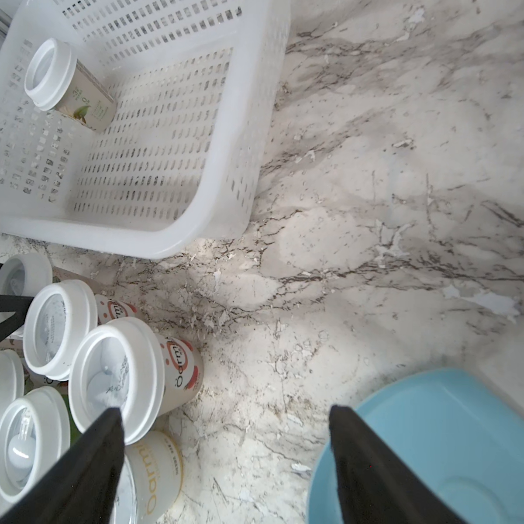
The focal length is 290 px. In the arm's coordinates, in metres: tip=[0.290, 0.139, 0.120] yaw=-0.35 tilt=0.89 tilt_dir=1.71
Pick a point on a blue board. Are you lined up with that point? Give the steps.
Blue board: at (455, 431)
Where the gripper would land if lowered straight down: (310, 392)
Error right in the image ≈ 0.074 m
Error up in the image ≈ -0.012 m
Image right, in the arm's axes = (cos(yaw), sin(yaw)) = (cos(-0.35), sin(-0.35)) = (0.939, -0.343)
Image up, in the arm's axes = (-sin(yaw), cos(yaw)) = (0.343, 0.939)
Move = error right * image right + error up * image up = 0.074 * (0.939, -0.343) + (-0.012) * (0.343, 0.939) = (0.065, -0.037) m
Target = tip + move = (0.290, 0.139) + (0.065, -0.037) = (0.355, 0.102) m
Length of the move = sqrt(0.065^2 + (-0.037)^2) = 0.075 m
Lined up (within 0.02 m)? 0.075 >= 0.02, so no
